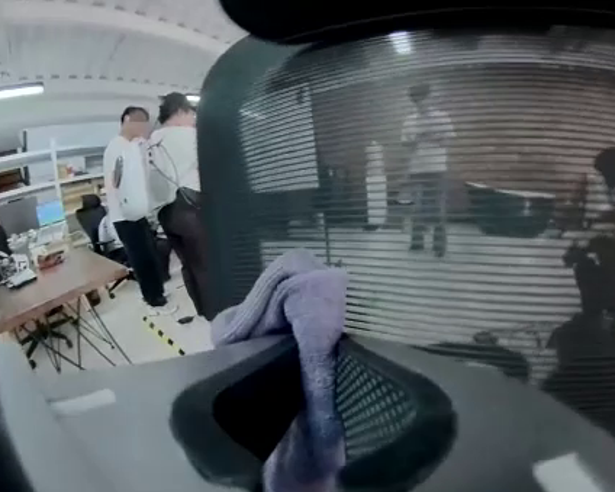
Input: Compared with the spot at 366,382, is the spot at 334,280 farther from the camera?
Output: yes
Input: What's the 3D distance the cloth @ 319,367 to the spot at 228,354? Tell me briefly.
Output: Around 4.0 centimeters, point to point.
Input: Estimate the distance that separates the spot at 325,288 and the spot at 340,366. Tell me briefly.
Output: 3.7 centimeters
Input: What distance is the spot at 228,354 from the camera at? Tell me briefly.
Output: Roughly 7.6 centimeters from the viewpoint.
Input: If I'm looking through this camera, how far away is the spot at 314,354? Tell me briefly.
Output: 9.2 centimeters.
